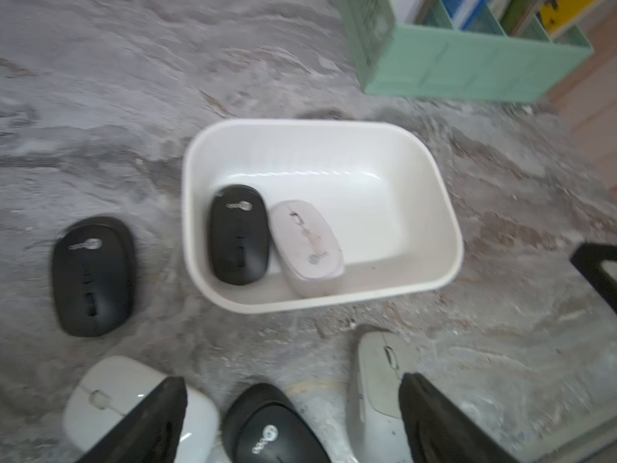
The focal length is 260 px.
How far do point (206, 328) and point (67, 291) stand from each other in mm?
109

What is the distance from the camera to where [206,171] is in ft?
0.809

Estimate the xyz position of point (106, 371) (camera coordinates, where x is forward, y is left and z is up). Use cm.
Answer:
(19.4, 16.1, -10.4)

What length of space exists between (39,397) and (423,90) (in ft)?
1.752

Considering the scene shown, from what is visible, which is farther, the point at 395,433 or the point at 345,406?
the point at 345,406

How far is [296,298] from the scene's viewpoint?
0.253 metres

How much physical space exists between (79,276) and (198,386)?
126 millimetres

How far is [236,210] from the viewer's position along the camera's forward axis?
0.235 m

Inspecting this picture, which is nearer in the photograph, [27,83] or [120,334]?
[120,334]

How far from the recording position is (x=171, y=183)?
26.4 centimetres

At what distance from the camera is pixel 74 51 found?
11.32 inches

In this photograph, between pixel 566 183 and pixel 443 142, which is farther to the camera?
pixel 566 183

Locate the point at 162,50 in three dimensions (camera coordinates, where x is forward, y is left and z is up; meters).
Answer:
(0.318, 0.184, 0.212)

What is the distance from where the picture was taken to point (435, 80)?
1.287 feet

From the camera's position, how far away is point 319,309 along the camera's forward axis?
0.842 feet

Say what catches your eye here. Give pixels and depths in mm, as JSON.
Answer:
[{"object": "loose white mouse", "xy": [109, 400], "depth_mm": 188}]

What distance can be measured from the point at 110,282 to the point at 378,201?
0.281m

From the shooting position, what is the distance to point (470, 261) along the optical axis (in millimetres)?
323
